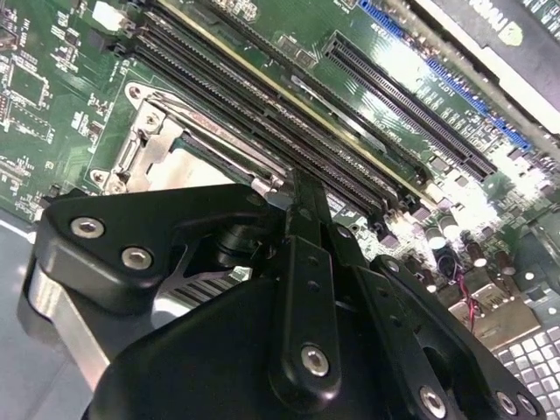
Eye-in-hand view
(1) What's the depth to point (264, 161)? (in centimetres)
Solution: 16.9 centimetres.
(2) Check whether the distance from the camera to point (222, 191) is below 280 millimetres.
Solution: Yes.
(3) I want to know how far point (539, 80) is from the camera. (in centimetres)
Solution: 7.3 centimetres.
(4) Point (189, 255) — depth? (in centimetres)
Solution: 9.8 centimetres.
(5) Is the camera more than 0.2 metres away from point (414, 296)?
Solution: No.
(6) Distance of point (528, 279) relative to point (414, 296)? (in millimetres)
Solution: 109 millimetres.
